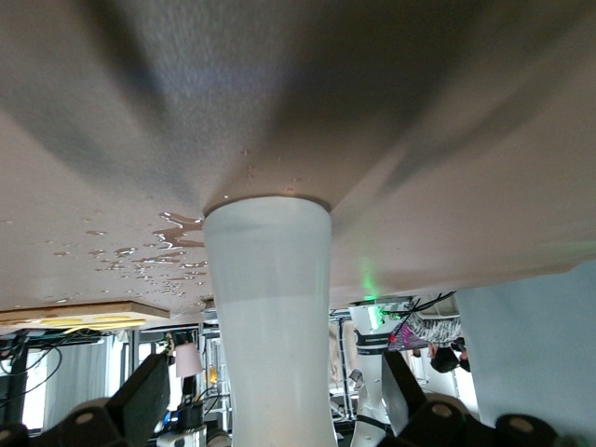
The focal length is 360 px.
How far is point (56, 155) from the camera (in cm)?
11.7
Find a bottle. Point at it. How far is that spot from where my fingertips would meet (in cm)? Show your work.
Where the fingertips would meet: pixel (276, 356), depth ≈ 16.4 cm
Bottle: pixel (271, 318), depth ≈ 16.4 cm
Forward = object depth − fingertip depth = 16.4 − 16.4 = 0.0 cm
Right of the fingertips ≈ -0.2 cm
Down from the fingertips ≈ -1.7 cm
Distance = √(forward² + right² + down²) = √(0.0² + (-0.2)² + (-1.7)²) = 1.7 cm
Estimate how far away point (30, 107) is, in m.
0.09
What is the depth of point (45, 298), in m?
0.44
